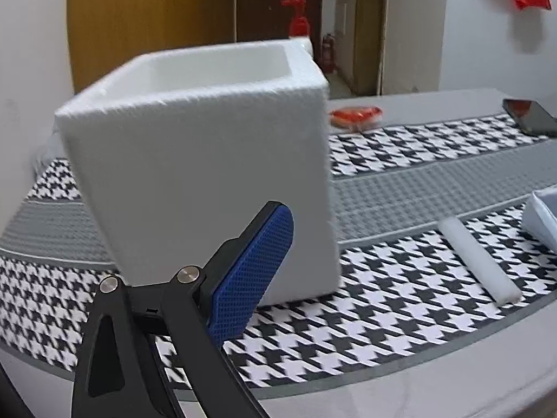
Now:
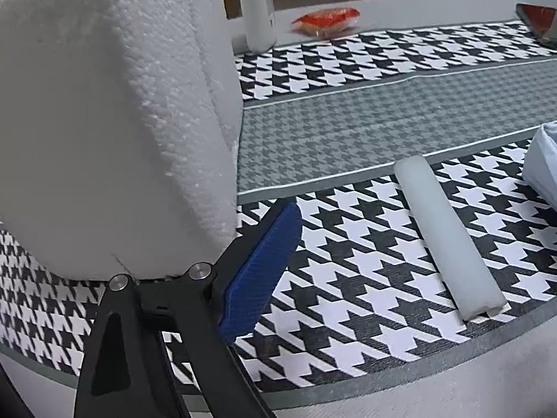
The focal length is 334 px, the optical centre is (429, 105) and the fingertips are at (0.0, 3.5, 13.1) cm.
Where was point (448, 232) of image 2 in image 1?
[481, 260]
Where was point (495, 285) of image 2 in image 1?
[515, 287]
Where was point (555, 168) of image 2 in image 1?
[544, 217]
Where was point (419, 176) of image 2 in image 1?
[455, 229]
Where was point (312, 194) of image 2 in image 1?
[383, 243]
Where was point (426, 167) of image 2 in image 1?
[459, 224]
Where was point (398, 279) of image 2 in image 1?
[454, 288]
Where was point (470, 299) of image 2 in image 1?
[501, 295]
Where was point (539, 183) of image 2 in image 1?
[534, 228]
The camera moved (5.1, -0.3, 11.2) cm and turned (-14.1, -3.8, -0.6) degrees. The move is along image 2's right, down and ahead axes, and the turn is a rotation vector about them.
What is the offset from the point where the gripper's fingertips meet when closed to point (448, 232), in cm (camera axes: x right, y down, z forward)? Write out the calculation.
Match in image 1: (481, 260)
Lens distortion: too large to triangulate
Estimated depth: about 16.6 cm
Right of the camera: about 1.0 cm
Down from the camera: about 6.6 cm
Offset = (right, down, depth) - fingertips = (1.0, 6.6, 16.6) - (0.0, 3.5, 13.1) = (1.0, 3.1, 3.5) cm
Would the fingertips close on that exact spot? no
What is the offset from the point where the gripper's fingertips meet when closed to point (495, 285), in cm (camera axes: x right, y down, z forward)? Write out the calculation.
Match in image 1: (515, 287)
Lens distortion: too large to triangulate
Estimated depth: about 14.2 cm
Right of the camera: about 3.1 cm
Down from the camera: about 8.6 cm
Offset = (right, down, depth) - fingertips = (3.1, 8.6, 14.2) - (0.0, 3.5, 13.1) = (3.1, 5.1, 1.1) cm
Would the fingertips close on that exact spot? no
